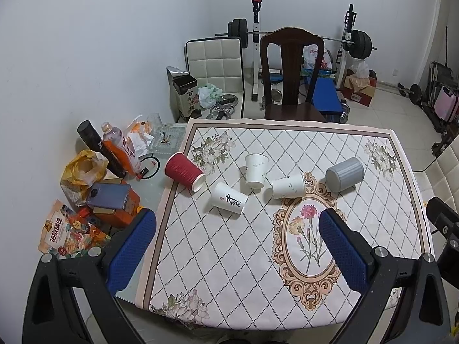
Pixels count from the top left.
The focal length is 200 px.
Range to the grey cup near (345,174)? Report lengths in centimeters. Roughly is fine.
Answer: Close to 50 cm.
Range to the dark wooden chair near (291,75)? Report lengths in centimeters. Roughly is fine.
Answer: Close to 119 cm.
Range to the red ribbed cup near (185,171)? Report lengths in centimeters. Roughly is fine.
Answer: Close to 56 cm.
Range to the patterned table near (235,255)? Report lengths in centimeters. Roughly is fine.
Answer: Close to 46 cm.
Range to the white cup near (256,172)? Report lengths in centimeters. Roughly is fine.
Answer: Close to 56 cm.
